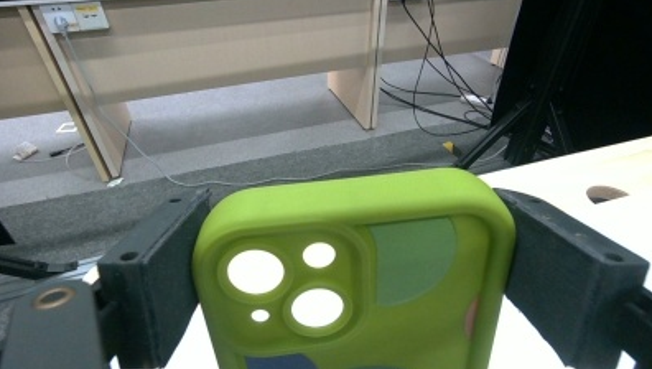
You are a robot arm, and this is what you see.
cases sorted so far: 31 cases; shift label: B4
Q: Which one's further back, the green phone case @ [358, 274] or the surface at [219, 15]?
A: the surface at [219, 15]
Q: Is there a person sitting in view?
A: No, nobody can be seen in the photo.
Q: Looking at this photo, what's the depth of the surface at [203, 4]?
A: 126.7 centimetres
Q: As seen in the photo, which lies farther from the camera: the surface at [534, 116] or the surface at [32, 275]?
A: the surface at [534, 116]
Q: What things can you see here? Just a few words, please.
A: Green phone case, black gripper jaws, desk panels, cables, wall socket, carpet
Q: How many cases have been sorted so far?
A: So far, 31 cases have been sorted.
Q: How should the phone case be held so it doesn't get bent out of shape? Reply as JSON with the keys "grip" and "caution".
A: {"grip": "hold it gently by its two opposite sides", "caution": "avoid squeezing hard, as the case may flex"}
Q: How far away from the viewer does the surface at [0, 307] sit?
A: 108.9 centimetres
